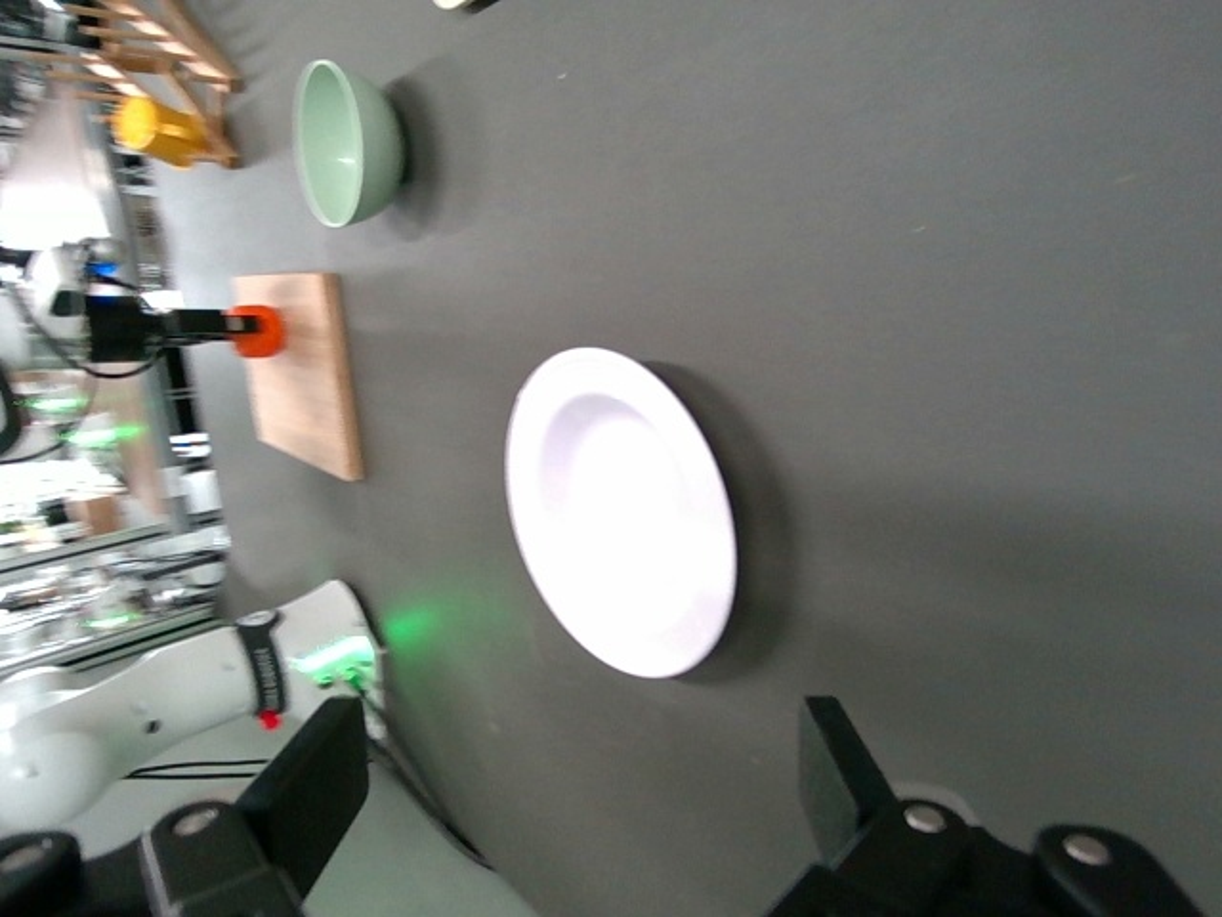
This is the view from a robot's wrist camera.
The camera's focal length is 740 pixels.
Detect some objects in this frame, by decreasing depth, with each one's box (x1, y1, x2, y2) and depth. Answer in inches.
1. wooden rack: [27, 0, 242, 168]; 40.1 in
2. wooden cutting board: [233, 273, 365, 481]; 36.9 in
3. yellow mug: [113, 96, 206, 168]; 36.4 in
4. light green bowl: [294, 59, 407, 227]; 26.3 in
5. white plate: [506, 348, 737, 678]; 20.0 in

